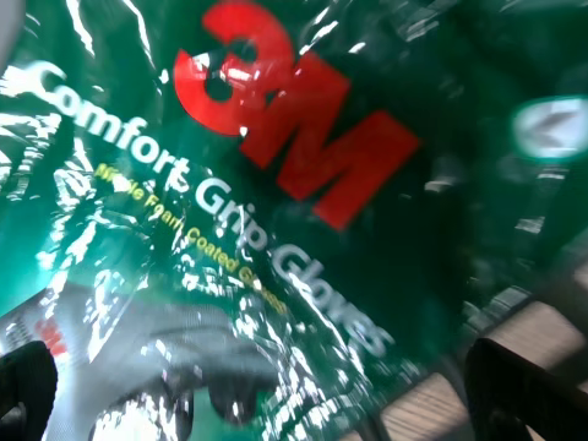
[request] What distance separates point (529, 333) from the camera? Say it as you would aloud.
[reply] One hundred twelve millimetres.
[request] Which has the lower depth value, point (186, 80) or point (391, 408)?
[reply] Point (186, 80).
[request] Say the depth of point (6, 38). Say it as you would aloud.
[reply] Ninety-six millimetres.
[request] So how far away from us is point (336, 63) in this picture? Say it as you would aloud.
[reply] One hundred three millimetres.
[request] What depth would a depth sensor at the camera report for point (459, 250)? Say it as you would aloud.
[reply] One hundred fourteen millimetres.
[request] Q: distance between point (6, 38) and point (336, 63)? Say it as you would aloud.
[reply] Eighty-five millimetres.
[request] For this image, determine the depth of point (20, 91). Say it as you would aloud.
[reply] One hundred three millimetres.
